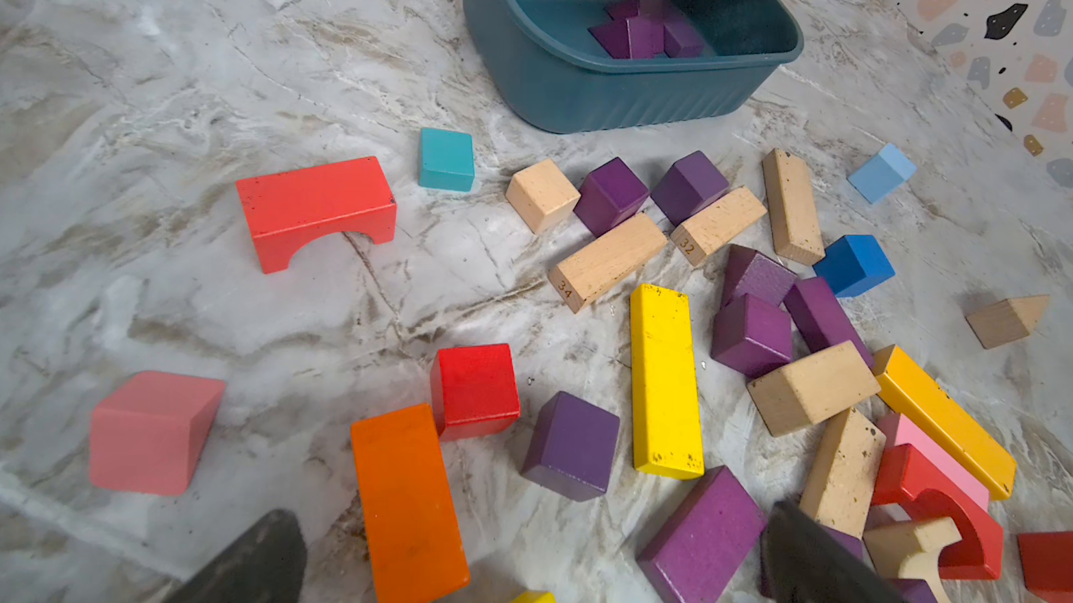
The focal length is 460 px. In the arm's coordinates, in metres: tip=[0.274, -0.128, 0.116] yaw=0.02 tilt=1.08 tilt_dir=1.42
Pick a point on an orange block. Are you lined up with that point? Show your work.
Orange block: at (416, 550)
Spot straight below the gripper: (469, 547)
Gap right in the image ~ -0.017 m
Gap up in the image ~ -0.001 m
Image right, in the arm's axes = (cos(yaw), sin(yaw)) = (cos(0.02), sin(0.02)) = (1.000, 0.020)
Image up, in the arm's axes = (-sin(yaw), cos(yaw)) = (-0.020, 1.000)
Move = gap right * image right + gap up * image up = -0.017 * (1.000, 0.020) + (-0.001) * (-0.020, 1.000) = (-0.017, -0.001) m
Target = tip + move = (0.274, -0.128) + (-0.017, -0.001) = (0.257, -0.129) m
Distance to move = sqrt((-0.017)**2 + (-0.001)**2) = 0.017 m
Lined up (within 0.02 m)? 0.017 < 0.02, so yes
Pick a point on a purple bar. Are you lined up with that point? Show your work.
Purple bar: at (690, 562)
Spot straight below the gripper: (469, 547)
Gap right in the image ~ 0.095 m
Gap up in the image ~ -0.002 m
Image right, in the arm's axes = (cos(yaw), sin(yaw)) = (cos(0.02), sin(0.02)) = (1.000, 0.020)
Image up, in the arm's axes = (-sin(yaw), cos(yaw)) = (-0.020, 1.000)
Move = gap right * image right + gap up * image up = 0.095 * (1.000, 0.020) + (-0.002) * (-0.020, 1.000) = (0.095, 0.000) m
Target = tip + move = (0.274, -0.128) + (0.095, 0.000) = (0.369, -0.128) m
Distance to move = sqrt(0.095**2 + 0.000**2) = 0.095 m
Lined up (within 0.02 m)? 0.095 >= 0.02, so no
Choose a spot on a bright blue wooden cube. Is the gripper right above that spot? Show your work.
Bright blue wooden cube: at (855, 267)
Spot straight below the gripper: (469, 547)
Gap right in the image ~ 0.235 m
Gap up in the image ~ 0.148 m
Image right, in the arm's axes = (cos(yaw), sin(yaw)) = (cos(0.02), sin(0.02)) = (1.000, 0.020)
Image up, in the arm's axes = (-sin(yaw), cos(yaw)) = (-0.020, 1.000)
Move = gap right * image right + gap up * image up = 0.235 * (1.000, 0.020) + 0.148 * (-0.020, 1.000) = (0.232, 0.153) m
Target = tip + move = (0.274, -0.128) + (0.232, 0.153) = (0.506, 0.025) m
Distance to move = sqrt(0.232**2 + 0.153**2) = 0.278 m
Lined up (within 0.02 m)? 0.278 >= 0.02, so no
